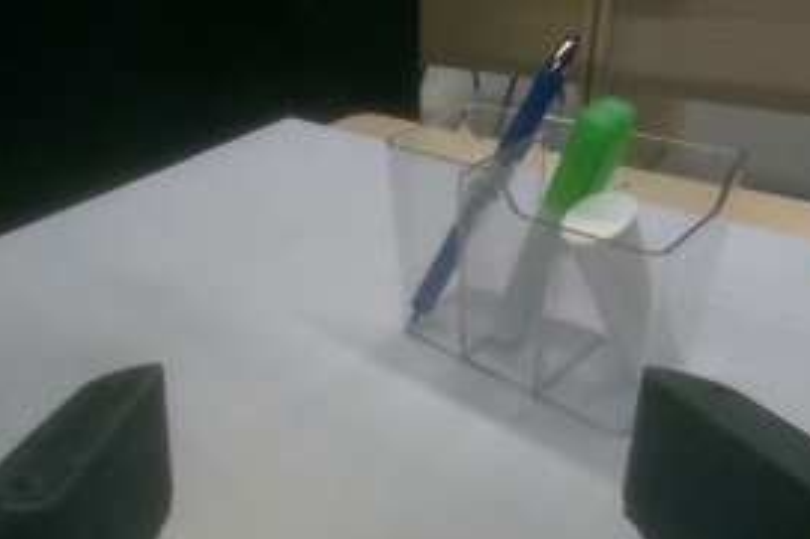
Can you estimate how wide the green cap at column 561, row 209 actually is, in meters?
Around 0.019 meters, I'd say.
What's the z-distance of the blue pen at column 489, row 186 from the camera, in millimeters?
Approximately 247 millimeters.
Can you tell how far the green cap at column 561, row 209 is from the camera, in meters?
Looks like 0.251 meters.
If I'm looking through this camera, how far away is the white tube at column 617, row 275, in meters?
That's 0.224 meters.
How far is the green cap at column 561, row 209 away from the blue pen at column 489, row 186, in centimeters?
Just about 3.0 centimeters.
